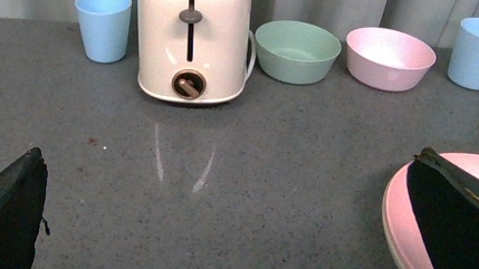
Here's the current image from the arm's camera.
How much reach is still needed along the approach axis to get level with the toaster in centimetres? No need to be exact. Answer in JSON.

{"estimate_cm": 36}

